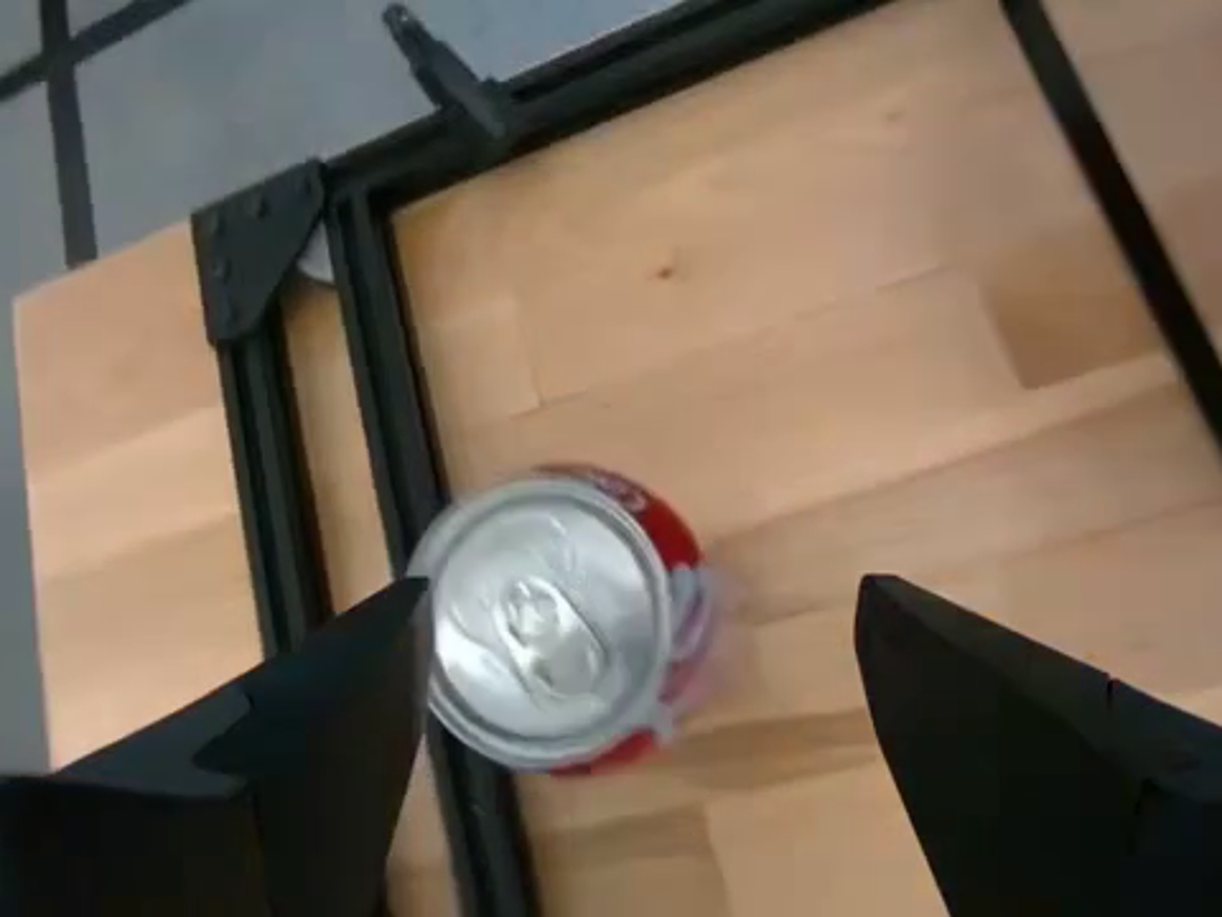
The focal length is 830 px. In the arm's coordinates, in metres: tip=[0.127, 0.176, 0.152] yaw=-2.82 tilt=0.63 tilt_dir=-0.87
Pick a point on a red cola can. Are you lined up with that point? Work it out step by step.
Red cola can: pixel (556, 625)
Spot straight below the gripper: (687, 627)
Error right in the picture ≈ -0.026 m
Error up in the picture ≈ 0.000 m
Picture right, in the arm's axes = (cos(yaw), sin(yaw)) = (cos(-2.82), sin(-2.82)) = (-0.949, -0.316)
Picture up, in the arm's axes = (-sin(yaw), cos(yaw)) = (0.316, -0.949)
Move = error right × picture right + error up × picture up = -0.026 × (-0.949, -0.316) + 0.000 × (0.316, -0.949) = (0.025, 0.008) m
Goal = tip + move = (0.127, 0.176) + (0.025, 0.008) = (0.152, 0.184) m
Length of the move = √(0.025² + 0.008²) = 0.026 m
Lined up (within 0.02 m)? 0.026 ≥ 0.02, so no
